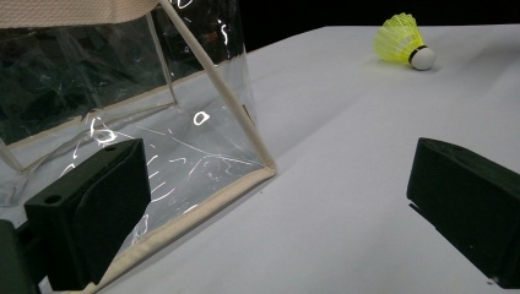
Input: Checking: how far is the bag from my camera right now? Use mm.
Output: About 369 mm.
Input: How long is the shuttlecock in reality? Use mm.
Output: About 75 mm.
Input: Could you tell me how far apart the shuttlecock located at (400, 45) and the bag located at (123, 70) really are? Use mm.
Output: About 381 mm.
